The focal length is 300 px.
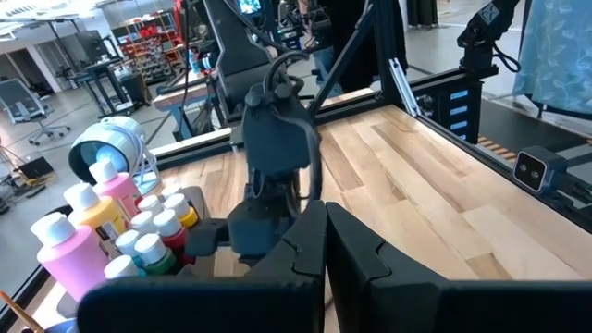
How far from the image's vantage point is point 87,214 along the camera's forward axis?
33.4 cm

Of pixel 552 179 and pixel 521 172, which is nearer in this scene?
pixel 552 179

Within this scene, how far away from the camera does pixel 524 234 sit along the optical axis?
0.337m

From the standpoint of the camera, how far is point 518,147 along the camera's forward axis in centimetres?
193.2

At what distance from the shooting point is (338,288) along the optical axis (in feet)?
0.272

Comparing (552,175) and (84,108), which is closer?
(552,175)

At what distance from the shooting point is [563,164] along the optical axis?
0.345m

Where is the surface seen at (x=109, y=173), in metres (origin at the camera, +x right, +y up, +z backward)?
(-0.250, -0.006, -0.395)

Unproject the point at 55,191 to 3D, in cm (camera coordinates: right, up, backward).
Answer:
(-262.8, -24.6, -320.5)

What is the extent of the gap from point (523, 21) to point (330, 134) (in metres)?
2.202

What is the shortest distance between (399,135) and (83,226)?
546 mm

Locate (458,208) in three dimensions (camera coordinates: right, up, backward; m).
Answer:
(0.215, -0.053, -0.398)

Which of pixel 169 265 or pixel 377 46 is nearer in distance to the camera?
pixel 169 265

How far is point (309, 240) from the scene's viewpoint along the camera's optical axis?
7.5 cm

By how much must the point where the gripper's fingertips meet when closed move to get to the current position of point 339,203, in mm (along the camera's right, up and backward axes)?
(56, -34, -363)

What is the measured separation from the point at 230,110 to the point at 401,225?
26.3cm

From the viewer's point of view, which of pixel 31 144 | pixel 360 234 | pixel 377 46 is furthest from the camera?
pixel 31 144

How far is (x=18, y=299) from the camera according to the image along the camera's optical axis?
440mm

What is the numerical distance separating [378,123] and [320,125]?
0.489 ft

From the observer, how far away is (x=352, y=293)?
70mm

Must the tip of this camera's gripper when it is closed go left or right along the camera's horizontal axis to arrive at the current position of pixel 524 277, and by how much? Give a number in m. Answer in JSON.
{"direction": "right", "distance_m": 0.216}

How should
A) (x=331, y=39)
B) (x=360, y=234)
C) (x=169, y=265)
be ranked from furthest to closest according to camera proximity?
(x=331, y=39) → (x=169, y=265) → (x=360, y=234)

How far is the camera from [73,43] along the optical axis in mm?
4684

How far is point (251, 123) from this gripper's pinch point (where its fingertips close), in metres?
0.153

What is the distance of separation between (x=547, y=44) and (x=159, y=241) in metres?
2.449

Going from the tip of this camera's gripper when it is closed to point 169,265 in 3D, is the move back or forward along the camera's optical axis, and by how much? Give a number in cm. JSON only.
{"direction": "forward", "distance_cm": 22.5}

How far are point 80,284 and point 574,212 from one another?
542 millimetres
